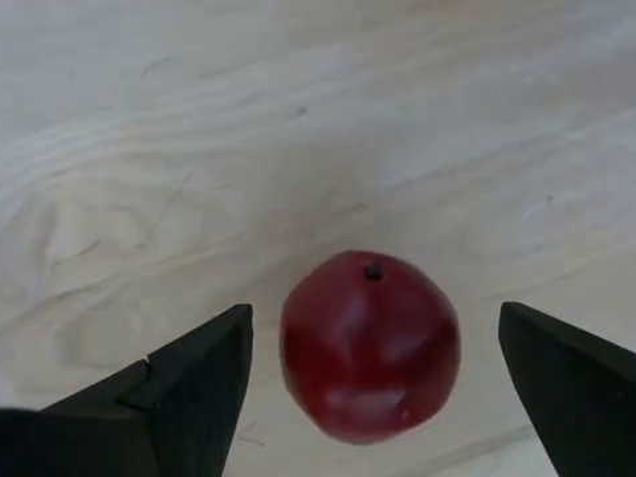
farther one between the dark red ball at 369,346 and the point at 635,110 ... The point at 635,110.
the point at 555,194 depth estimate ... 13.7 centimetres.
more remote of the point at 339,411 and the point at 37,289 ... The point at 37,289.
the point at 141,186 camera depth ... 12.9 centimetres.
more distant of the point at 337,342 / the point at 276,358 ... The point at 276,358.
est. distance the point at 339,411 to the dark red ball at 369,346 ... 1.7 centimetres.
